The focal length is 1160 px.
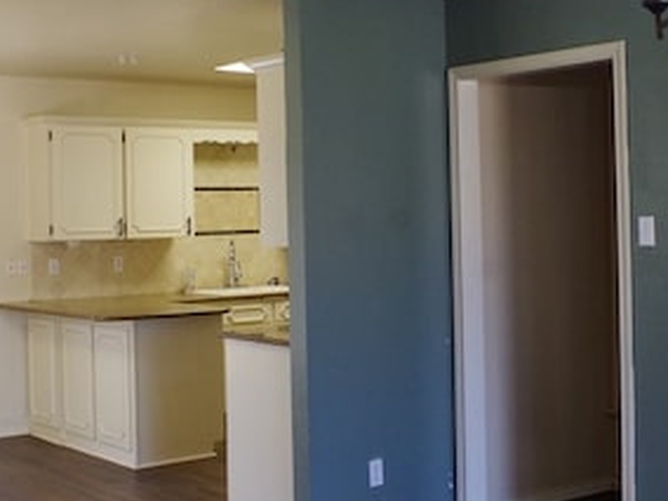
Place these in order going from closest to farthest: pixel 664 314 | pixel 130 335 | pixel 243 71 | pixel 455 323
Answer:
pixel 664 314 → pixel 455 323 → pixel 130 335 → pixel 243 71

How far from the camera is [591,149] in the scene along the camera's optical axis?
19.6ft

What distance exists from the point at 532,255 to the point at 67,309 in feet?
10.3

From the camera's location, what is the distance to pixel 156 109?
8.40m

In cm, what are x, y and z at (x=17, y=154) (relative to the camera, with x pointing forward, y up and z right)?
(786, 65, -214)

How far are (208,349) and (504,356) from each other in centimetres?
221

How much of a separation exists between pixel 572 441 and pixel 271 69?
2.38 meters

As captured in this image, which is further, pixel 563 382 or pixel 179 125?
pixel 179 125

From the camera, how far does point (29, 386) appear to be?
786cm

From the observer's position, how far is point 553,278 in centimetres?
577

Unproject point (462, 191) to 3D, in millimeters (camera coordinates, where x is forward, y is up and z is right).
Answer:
(5246, 266, 578)

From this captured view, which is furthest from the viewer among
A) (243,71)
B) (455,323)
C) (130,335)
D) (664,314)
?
(243,71)

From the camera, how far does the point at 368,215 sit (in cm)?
504

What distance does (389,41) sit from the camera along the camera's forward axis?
5125 millimetres

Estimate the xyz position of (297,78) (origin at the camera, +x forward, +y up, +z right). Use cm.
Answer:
(486, 72, -15)

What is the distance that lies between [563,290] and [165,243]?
3536mm

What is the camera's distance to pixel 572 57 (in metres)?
4.75

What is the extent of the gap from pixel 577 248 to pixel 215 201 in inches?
139

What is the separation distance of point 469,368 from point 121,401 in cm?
246

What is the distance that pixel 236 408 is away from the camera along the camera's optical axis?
5.39 m

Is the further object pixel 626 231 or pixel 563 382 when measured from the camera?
pixel 563 382

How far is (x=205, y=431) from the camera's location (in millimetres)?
7029
